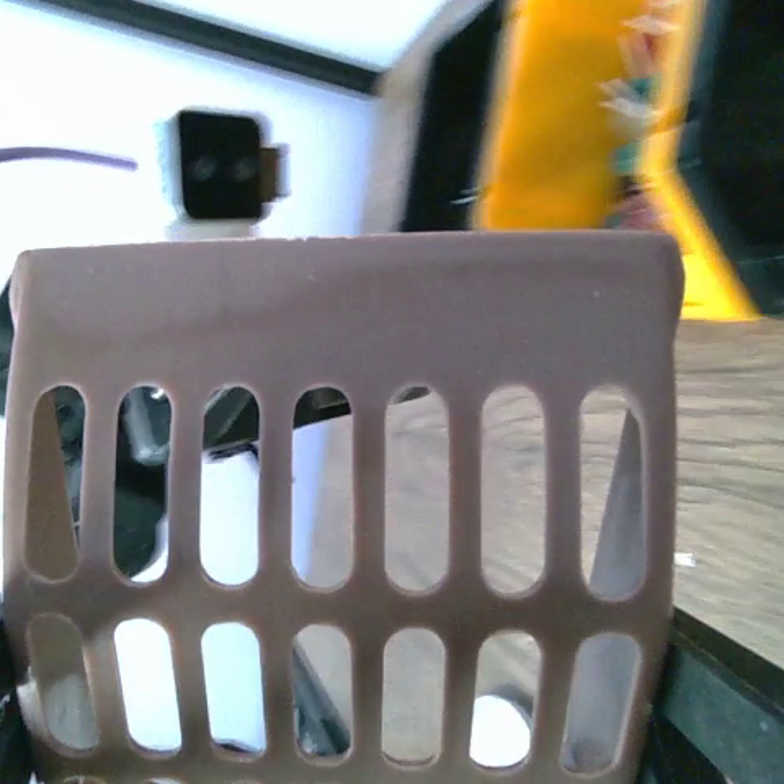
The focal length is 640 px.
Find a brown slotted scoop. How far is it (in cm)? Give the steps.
Pixel: (461, 314)
Endpoints: (5, 507), (673, 507)
Size in pixels = 673 - 5 = 668 px
Physical size ≈ 8.1 cm
Distance from the camera = focal length × physical size / size in pixels = 640 × 8.1 / 668 = 7.8 cm
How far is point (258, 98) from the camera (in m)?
0.807
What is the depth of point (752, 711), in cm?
6.2
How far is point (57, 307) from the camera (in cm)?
7.8
